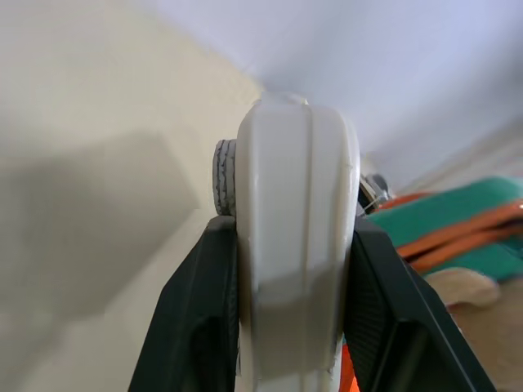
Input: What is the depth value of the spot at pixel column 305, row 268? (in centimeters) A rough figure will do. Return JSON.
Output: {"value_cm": 7}
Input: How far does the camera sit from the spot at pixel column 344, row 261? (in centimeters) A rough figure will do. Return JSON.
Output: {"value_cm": 7}
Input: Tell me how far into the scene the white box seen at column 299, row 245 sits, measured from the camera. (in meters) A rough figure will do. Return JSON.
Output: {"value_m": 0.07}
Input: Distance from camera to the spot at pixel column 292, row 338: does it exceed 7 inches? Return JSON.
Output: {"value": false}
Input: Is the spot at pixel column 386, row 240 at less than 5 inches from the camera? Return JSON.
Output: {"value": true}
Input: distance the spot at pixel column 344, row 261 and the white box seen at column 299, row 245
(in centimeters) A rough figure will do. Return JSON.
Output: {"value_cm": 1}
